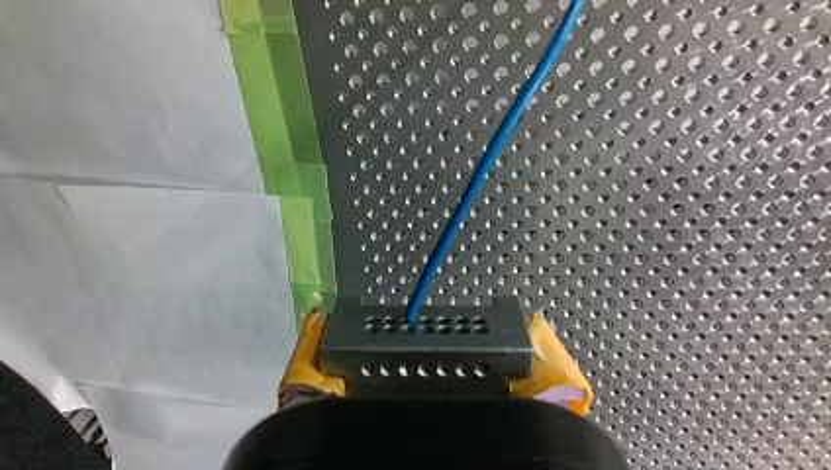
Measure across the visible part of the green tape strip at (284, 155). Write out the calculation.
Actual size ≈ 4.7 cm
Edges: (260, 160), (318, 149)
Apparent size = √((318 - 260)² + (160 - 149)²) = 59 px
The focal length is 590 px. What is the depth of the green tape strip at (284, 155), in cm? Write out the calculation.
Distance from the camera = focal length × actual size / apparent size = 590 × 4.7 / 59 = 47.0 cm
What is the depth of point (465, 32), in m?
0.381
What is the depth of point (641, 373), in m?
0.495
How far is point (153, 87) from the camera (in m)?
0.434
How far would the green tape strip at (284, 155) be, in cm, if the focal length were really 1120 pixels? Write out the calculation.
Distance from the camera = focal length × actual size / apparent size = 1120 × 4.7 / 59 = 89.2 cm
